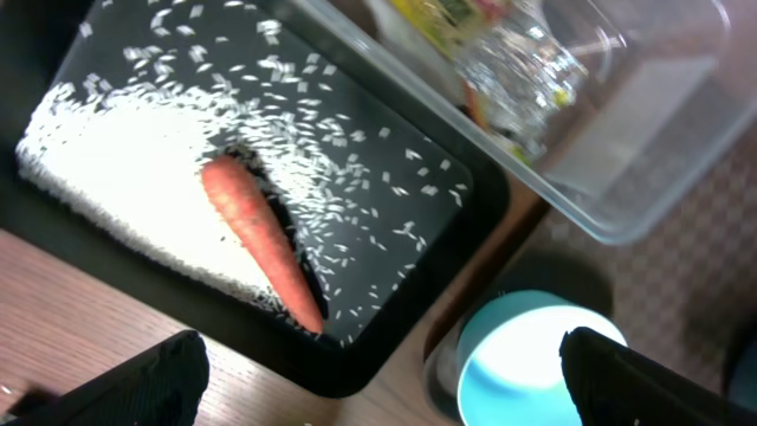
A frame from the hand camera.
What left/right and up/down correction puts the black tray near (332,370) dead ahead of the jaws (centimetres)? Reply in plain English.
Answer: Adjust 3.4 centimeters left and 15.0 centimeters down.
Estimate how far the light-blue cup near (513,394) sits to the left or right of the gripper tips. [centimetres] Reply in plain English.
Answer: Just about 10.6 centimeters right.
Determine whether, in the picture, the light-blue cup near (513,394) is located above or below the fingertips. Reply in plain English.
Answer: In the picture, the light-blue cup near (513,394) is below the fingertips.
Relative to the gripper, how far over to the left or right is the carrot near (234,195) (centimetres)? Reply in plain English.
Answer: That's 8.5 centimeters left.
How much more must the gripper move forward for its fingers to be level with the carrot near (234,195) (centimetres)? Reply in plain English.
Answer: Around 13.5 centimeters to go.
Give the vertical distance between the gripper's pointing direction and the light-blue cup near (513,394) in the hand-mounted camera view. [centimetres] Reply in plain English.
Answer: 19.0 centimeters down relative to the gripper axis.
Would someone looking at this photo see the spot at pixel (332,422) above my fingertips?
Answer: No.
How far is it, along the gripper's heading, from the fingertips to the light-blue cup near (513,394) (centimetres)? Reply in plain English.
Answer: Roughly 13.8 centimeters ahead of the tips.
